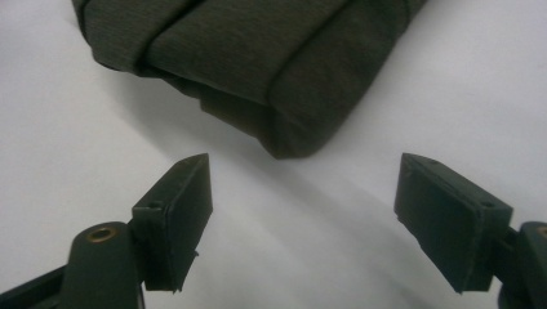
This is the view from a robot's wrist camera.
From where the camera stands, is the point at 439,211 or the point at 524,161 closer? Use a full sentence. Answer: Between the point at 439,211 and the point at 524,161, the one more in the foreground is the point at 439,211.
Give the depth of the point at 261,201 relative to the camera. Use a full sentence. Answer: Seen from the camera, the point at 261,201 lies at a depth of 13 cm.
How far off is the point at 447,285 from the point at 506,71? Use a full sentence. Answer: The point at 506,71 and the point at 447,285 sit about 12 cm from each other.
How much distance separates the camera from the point at 506,71? Use a full sentence. Answer: From the look of it, the point at 506,71 is 15 cm from the camera.
Tell me how far into the scene the point at 72,196 sits, measured from the camera. Use a full sentence. Answer: The range from the camera to the point at 72,196 is 14 cm.
What distance is the point at 447,285 from the camera at? Use a full sentence. Answer: Seen from the camera, the point at 447,285 lies at a depth of 11 cm.
How far does the point at 470,142 lie from the point of view of this shot? Use a full sentence. Answer: Relative to the camera, the point at 470,142 sits at a depth of 13 cm.
